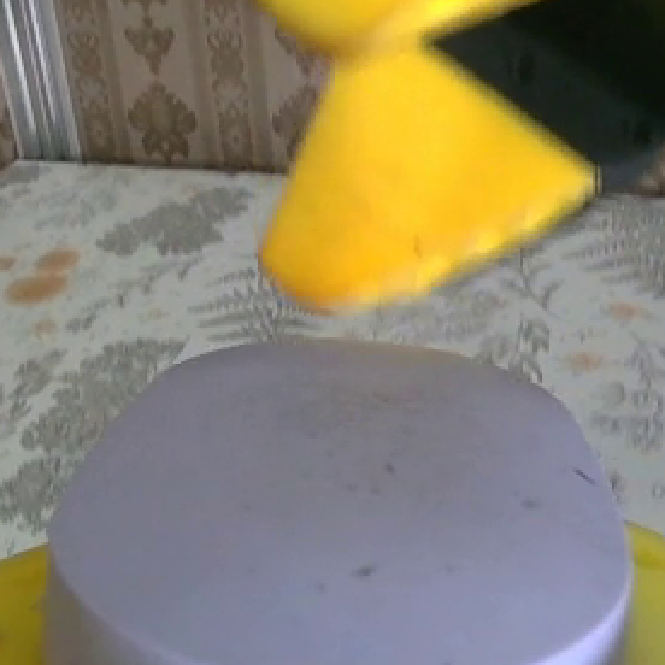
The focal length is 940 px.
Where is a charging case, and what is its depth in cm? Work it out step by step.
Pixel: (340, 560)
Edge pixels: (49, 574), (632, 574)
Size in the image = 632 - 49 = 583 px
Actual size: about 3.5 cm
Depth = focal length * actual size / size in the image = 940 * 3.5 / 583 = 5.6 cm
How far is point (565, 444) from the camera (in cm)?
6.8
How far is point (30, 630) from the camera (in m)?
0.068
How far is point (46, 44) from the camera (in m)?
0.834
